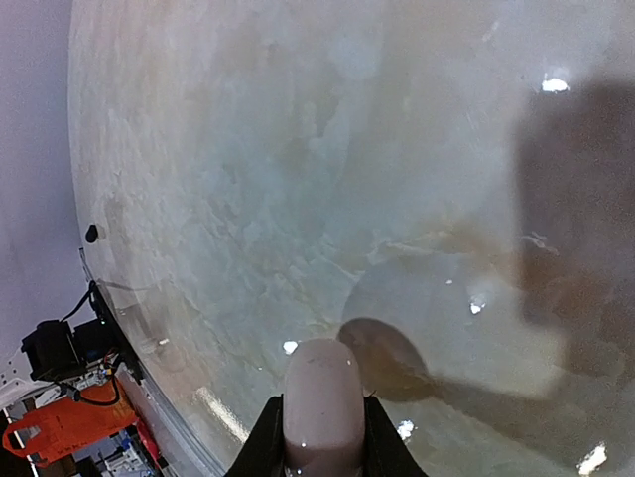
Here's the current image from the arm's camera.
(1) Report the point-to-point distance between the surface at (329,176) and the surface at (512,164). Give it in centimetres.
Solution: 5.4
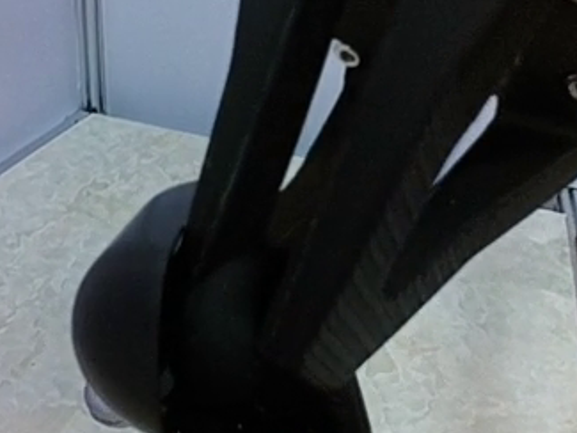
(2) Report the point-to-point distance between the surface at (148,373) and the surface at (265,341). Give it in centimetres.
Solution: 1.5
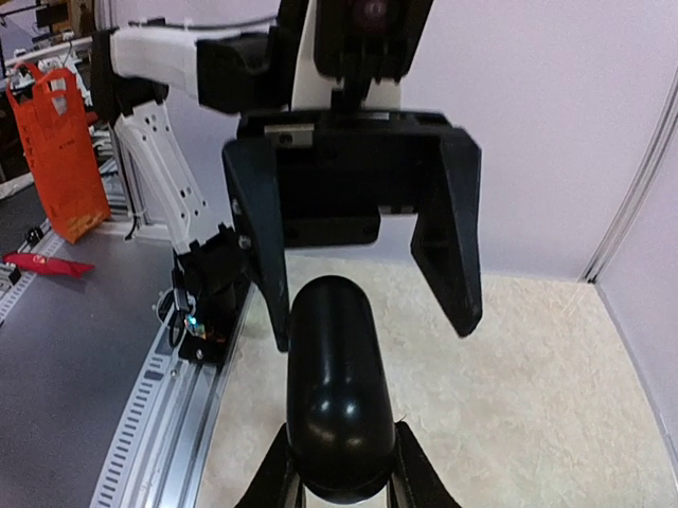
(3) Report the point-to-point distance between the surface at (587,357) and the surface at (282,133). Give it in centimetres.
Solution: 63.4
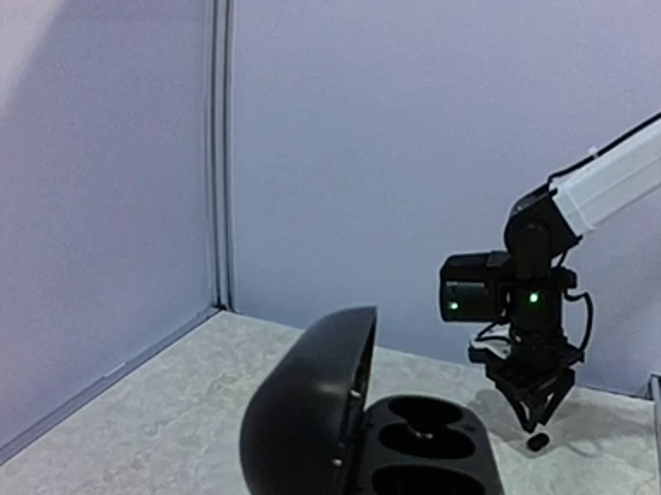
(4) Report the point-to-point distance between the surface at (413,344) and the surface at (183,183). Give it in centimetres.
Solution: 45.0
